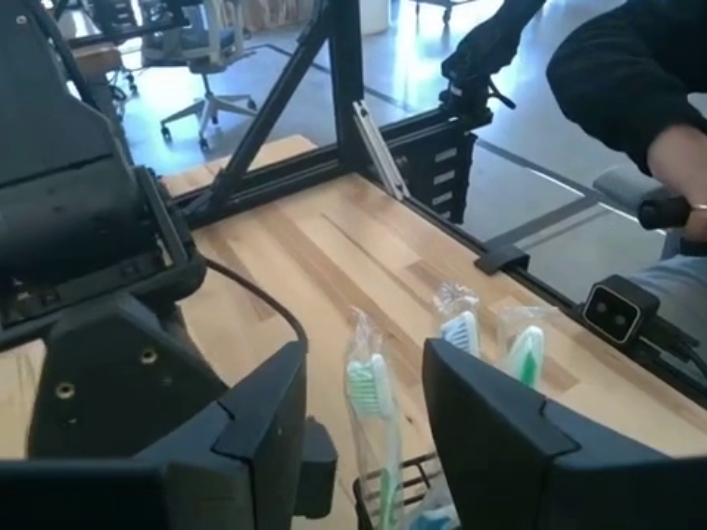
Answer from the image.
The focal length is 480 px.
farther one between the point at (327, 271) and the point at (426, 451):
The point at (327, 271).
3D distance between the point at (326, 231) and the seated person at (676, 133):
38.7 cm.
the seated person at (676, 133) observed depth:
48.7 cm.
